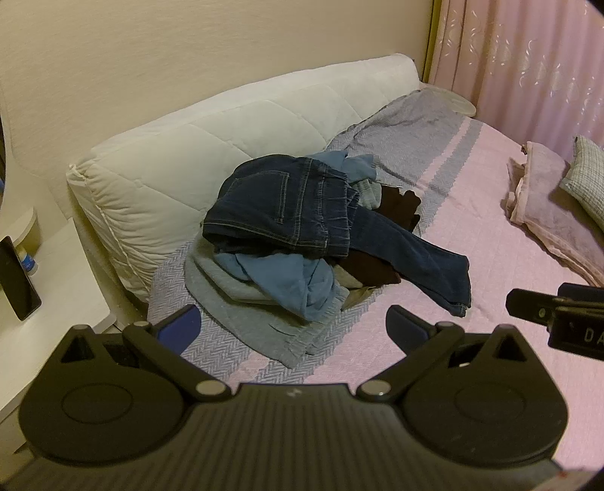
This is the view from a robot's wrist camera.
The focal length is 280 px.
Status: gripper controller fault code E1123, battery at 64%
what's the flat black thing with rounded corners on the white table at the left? It looks like a smartphone.
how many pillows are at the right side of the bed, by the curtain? Two pillows
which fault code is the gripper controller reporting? The gripper controller is reporting fault code E1123.
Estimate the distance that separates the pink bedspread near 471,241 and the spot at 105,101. 100.3 centimetres
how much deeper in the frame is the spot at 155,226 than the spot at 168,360 56.6 centimetres
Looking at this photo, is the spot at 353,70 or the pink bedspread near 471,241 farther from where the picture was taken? the spot at 353,70
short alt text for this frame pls Gripper facing a pile of clothes on a bed
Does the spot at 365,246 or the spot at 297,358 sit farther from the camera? the spot at 365,246
